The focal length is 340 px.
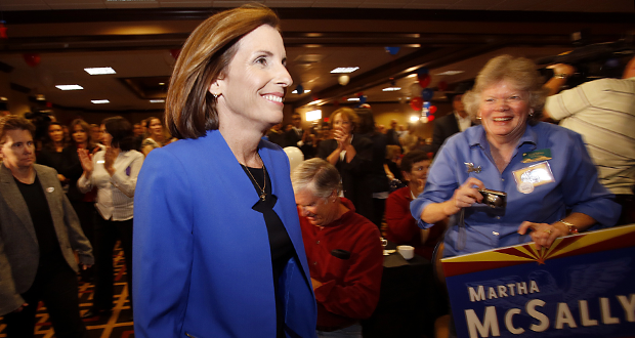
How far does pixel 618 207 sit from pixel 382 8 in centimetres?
553

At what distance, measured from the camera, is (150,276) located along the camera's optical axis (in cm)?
67

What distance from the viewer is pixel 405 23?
6191 mm

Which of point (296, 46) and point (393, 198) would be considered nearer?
point (393, 198)

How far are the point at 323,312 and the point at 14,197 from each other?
5.93 feet

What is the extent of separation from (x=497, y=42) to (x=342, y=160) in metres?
4.74

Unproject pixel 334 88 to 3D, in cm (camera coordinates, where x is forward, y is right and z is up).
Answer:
(1252, 62, 294)

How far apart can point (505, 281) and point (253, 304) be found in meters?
0.80

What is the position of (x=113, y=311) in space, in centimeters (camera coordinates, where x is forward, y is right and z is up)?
(323, -193, -135)

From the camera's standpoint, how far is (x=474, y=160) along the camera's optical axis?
54.0 inches

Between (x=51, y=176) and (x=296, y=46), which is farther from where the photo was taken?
(x=296, y=46)

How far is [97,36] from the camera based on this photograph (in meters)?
5.32

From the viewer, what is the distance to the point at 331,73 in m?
10.3

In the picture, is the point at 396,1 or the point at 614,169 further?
the point at 396,1

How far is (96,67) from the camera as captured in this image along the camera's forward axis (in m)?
7.91

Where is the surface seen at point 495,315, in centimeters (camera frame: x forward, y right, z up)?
(110, 57, -47)

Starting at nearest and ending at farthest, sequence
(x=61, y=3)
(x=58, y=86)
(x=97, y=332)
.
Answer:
(x=97, y=332) < (x=61, y=3) < (x=58, y=86)

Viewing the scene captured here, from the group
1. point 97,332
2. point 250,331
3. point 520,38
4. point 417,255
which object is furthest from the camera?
point 520,38

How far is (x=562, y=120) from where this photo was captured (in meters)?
2.07

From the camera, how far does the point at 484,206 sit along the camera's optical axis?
132 centimetres

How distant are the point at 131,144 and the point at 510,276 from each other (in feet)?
10.1

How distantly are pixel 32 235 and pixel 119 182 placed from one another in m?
1.01

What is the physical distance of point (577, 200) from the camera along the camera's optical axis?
1295mm
